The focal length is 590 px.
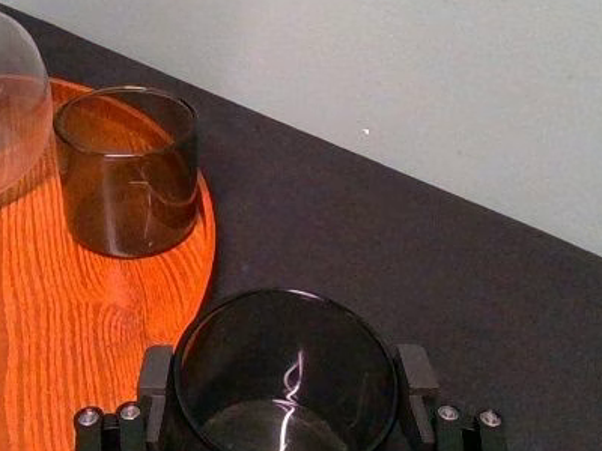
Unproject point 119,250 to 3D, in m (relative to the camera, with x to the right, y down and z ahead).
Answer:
(-0.087, 0.012, 0.279)

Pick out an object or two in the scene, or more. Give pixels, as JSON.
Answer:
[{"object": "dark smoked glass", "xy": [283, 379]}]

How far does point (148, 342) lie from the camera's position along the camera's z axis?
246 millimetres

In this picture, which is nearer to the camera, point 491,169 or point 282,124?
point 491,169

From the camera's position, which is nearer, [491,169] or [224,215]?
[224,215]

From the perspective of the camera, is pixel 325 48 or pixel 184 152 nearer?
pixel 184 152

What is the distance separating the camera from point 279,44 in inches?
15.69

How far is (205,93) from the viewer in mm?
448

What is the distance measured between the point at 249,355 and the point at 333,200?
0.162 meters

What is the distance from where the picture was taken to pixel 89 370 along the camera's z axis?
23.1cm

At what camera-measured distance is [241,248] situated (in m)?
0.307

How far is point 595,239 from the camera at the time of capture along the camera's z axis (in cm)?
34.5

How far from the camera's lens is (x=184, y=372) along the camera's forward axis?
0.177m

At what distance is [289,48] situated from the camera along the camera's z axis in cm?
39.6

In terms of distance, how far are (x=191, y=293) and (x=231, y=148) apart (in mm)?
141

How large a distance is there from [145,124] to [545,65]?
0.701ft

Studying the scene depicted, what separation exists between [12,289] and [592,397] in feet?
0.836

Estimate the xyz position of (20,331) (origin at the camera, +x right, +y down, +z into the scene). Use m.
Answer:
(-0.116, 0.044, 0.241)
